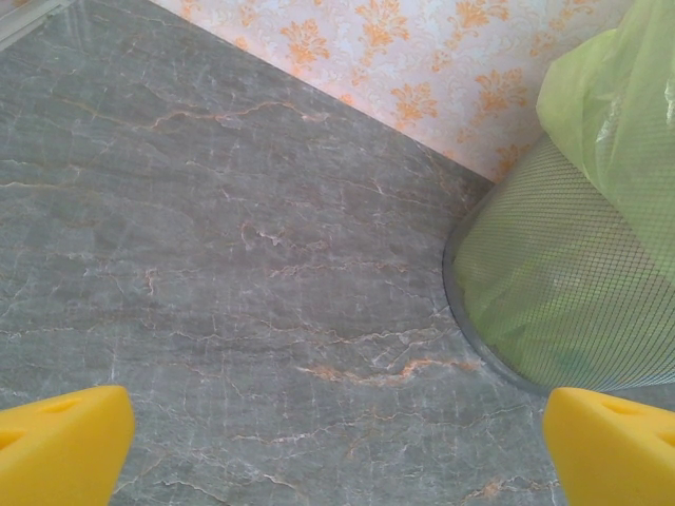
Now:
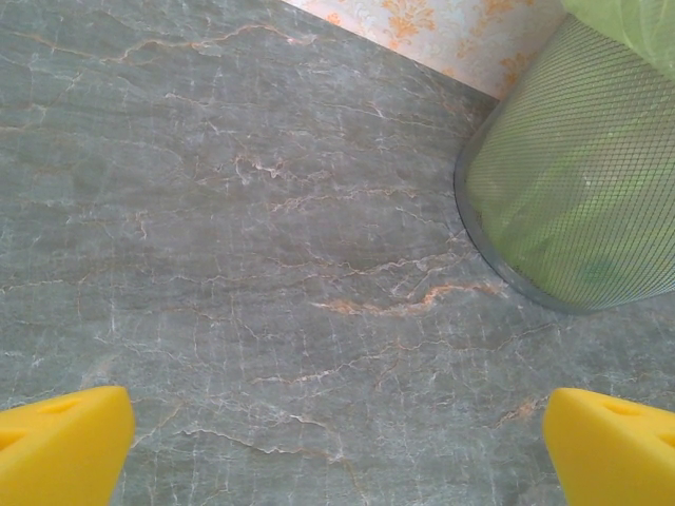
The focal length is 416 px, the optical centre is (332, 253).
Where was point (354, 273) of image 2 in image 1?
[339, 341]
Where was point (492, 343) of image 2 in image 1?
[464, 419]
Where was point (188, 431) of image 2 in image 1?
[167, 482]
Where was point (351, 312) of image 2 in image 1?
[332, 379]
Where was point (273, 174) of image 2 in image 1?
[275, 242]
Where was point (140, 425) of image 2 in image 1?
[125, 472]
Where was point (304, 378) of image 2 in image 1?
[281, 440]
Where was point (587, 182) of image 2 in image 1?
[557, 282]
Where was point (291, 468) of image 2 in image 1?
out of view
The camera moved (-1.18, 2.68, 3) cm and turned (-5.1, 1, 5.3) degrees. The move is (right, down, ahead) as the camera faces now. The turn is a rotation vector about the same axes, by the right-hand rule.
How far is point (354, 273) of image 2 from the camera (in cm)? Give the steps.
Match in image 1: (339, 341)
Lens distortion: small
With the camera's turn undone = (339, 341) rotated by (5.1, -1, -5.3) degrees = (338, 302)
Shift in y = 302 − 273 = 29 px
Pixels from centre = 302 − 253 = 49 px
Depth = (focal length × move down − pixels from centre × move ahead) / shift = (416 × 2.68 − 49 × 3) / 29 = (1114.88 − 147) / 29 = 967.88 / 29 = 33.4 cm
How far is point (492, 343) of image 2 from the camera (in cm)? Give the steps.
Match in image 1: (464, 419)
Lens distortion: small
With the camera's turn undone = (464, 419) rotated by (5.1, -1, -5.3) degrees = (465, 365)
Shift in x = 465 − 492 = -27 px
Pixels from centre = 465 − 332 = 133 px
Depth = (focal length × move right − pixels from centre × move ahead) / shift = (416 × (-1.18) − 133 × 3) / (-27) = (-490.88 − 399) / (-27) = -889.88 / (-27) = 33.0 cm
